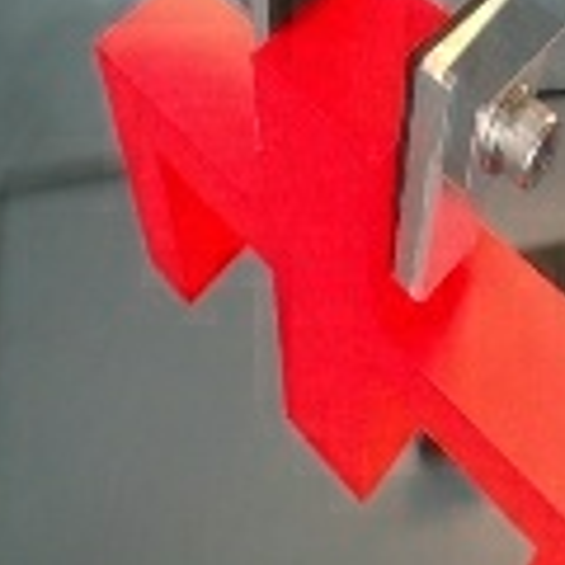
Q: How much distance separates the camera from the spot at pixel [77, 416]? Tell me briefly.
A: Somewhere near 47.5 cm.
Q: i need the depth for the spot at pixel [58, 449]
Tell me briefly.
A: Maybe 46.4 cm.
Q: The spot at pixel [430, 402] is how far from the spot at pixel [346, 11]? Answer in a sentence.
A: My estimate is 6.2 cm.
